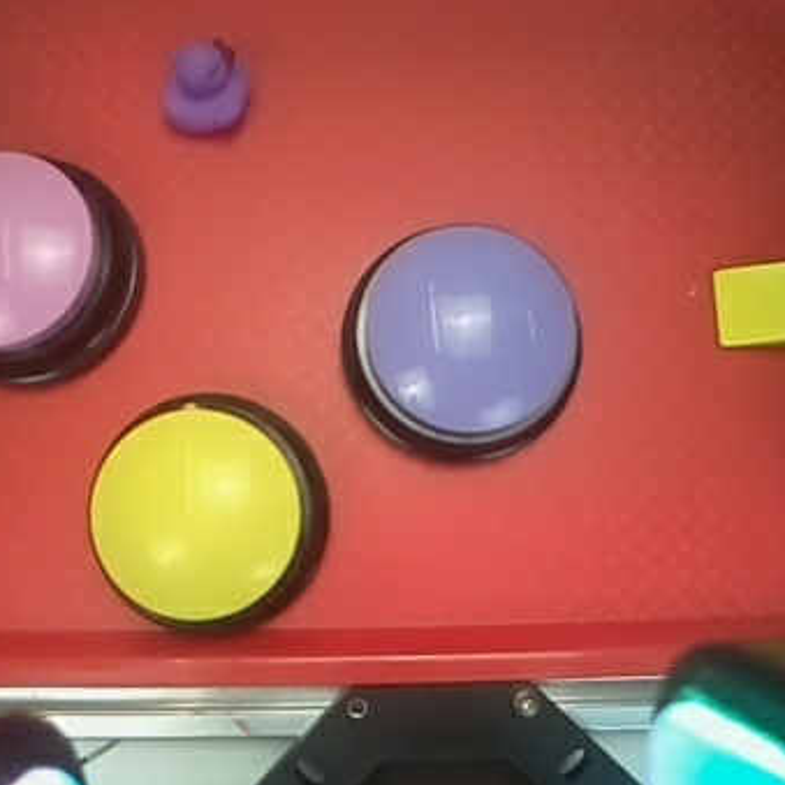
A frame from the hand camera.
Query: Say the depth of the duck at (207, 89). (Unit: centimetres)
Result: 27.6 cm or so.
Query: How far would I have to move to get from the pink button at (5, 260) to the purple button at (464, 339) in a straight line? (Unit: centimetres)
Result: Close to 16.0 cm.
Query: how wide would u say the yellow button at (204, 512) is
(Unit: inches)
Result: Looks like 2.8 in.
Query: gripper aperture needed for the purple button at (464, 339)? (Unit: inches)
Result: 3.1 in wide.
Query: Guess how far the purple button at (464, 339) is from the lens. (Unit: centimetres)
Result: Its depth is about 26.0 cm.
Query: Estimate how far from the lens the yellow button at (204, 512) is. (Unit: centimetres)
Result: Close to 24.9 cm.
